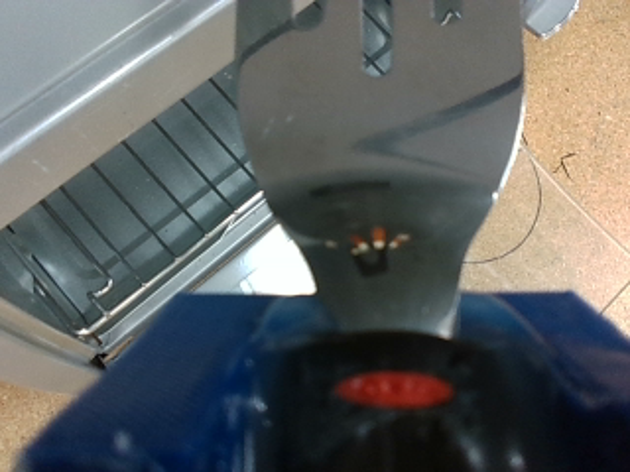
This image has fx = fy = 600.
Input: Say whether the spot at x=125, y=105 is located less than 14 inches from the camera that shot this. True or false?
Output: true
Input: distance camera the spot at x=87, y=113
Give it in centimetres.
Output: approx. 18.3 centimetres
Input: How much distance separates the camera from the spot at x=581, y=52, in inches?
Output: approx. 19.5 inches
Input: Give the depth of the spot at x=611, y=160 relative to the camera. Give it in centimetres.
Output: approx. 47.1 centimetres
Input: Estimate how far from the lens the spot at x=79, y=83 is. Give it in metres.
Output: approx. 0.180 metres
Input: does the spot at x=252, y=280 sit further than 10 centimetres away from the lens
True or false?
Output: true
